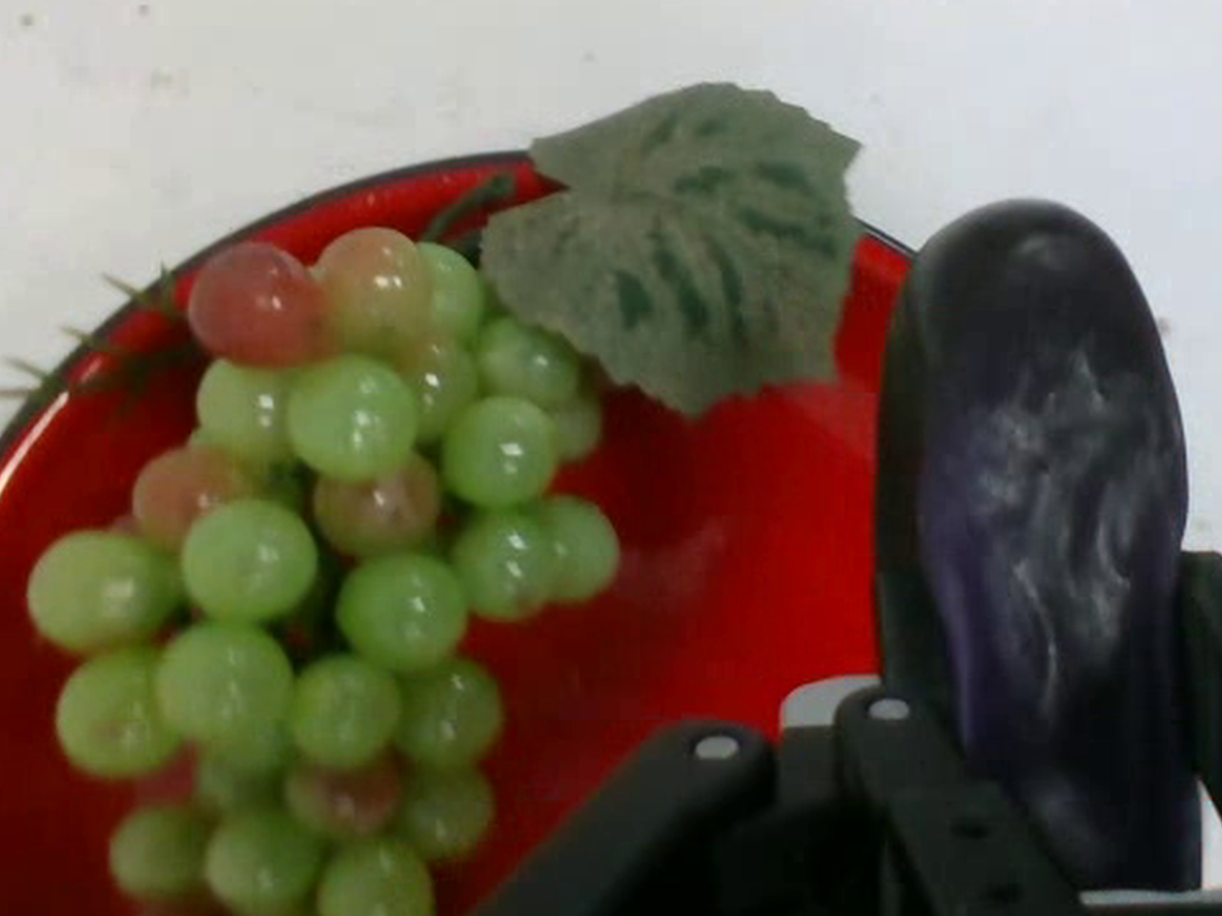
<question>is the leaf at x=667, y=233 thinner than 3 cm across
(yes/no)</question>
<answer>No</answer>
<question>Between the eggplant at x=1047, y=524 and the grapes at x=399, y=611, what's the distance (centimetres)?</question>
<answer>12.1 cm or so.</answer>
